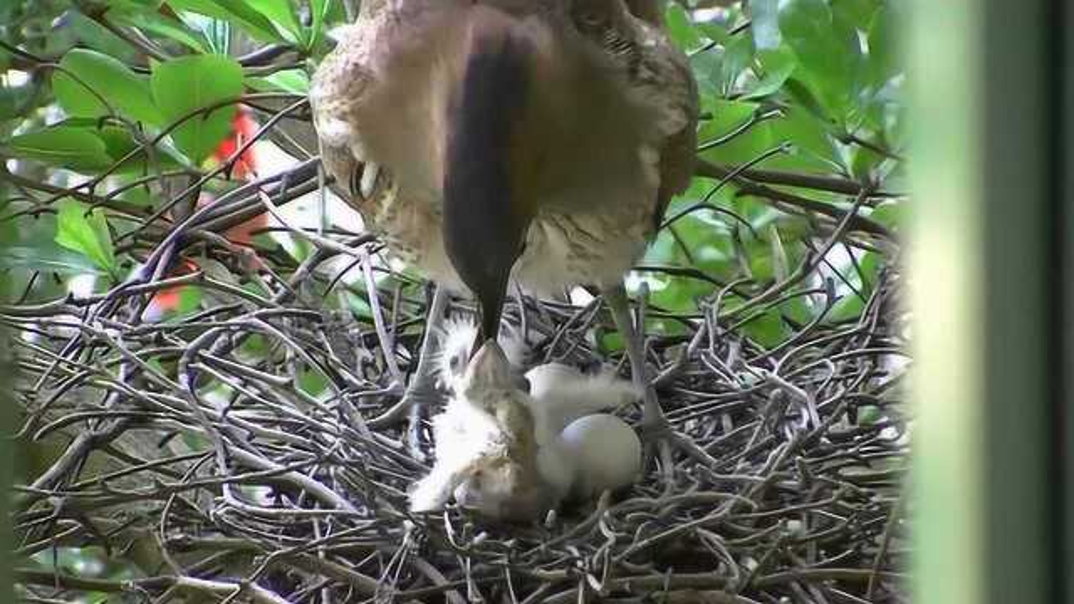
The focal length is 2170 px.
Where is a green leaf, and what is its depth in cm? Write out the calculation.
Location: (103, 88)
Edge pixels: (56, 71), (160, 113)
Apparent span = √((160 - 56)² + (113 - 71)²) = 112 px
Physical span ≈ 5.9 cm
Depth = focal length × physical span / apparent span = 2170 × 5.9 / 112 = 114.3 cm
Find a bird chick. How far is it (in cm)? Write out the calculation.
Location: (485, 447)
Edge pixels: (485, 514), (487, 341)
Apparent span = √((487 - 485)² + (514 - 341)²) = 173 px
Physical span ≈ 8.6 cm
Depth = focal length × physical span / apparent span = 2170 × 8.6 / 173 = 107.9 cm
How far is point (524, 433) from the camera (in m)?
1.08
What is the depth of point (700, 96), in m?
1.23
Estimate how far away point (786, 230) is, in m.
1.36
